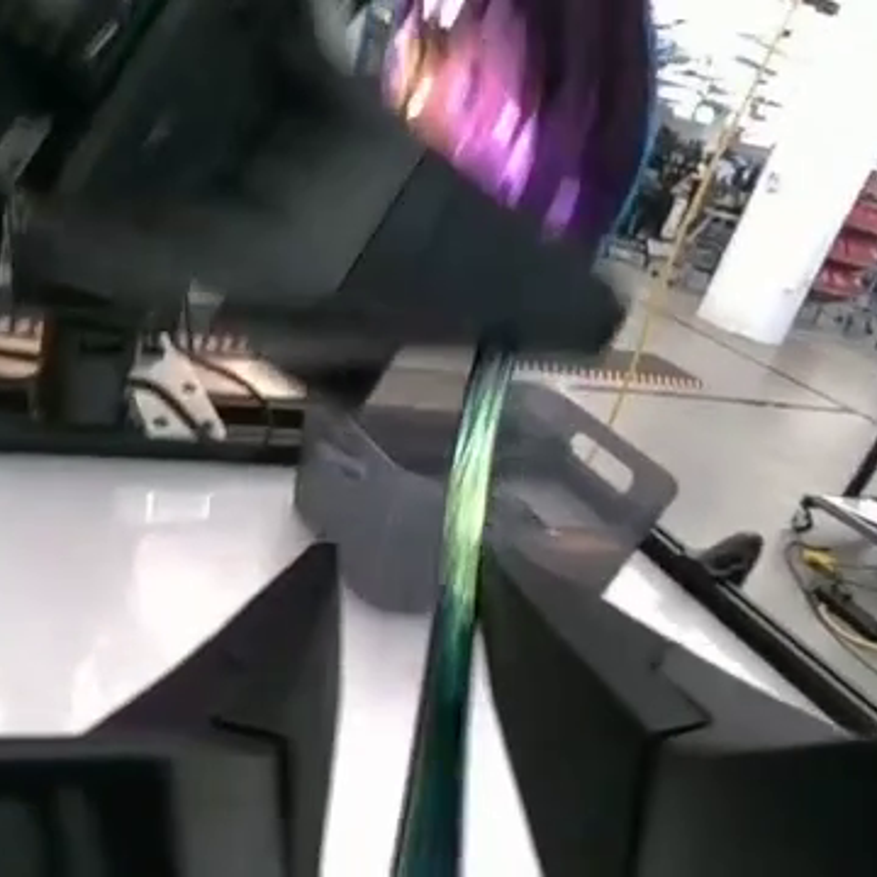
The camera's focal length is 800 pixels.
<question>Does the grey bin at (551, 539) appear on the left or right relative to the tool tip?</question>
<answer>right</answer>
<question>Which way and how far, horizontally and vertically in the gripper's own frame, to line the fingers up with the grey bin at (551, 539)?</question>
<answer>4.2 inches right and 5.8 inches down</answer>
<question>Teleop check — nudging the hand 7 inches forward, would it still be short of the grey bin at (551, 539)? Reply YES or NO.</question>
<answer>YES</answer>
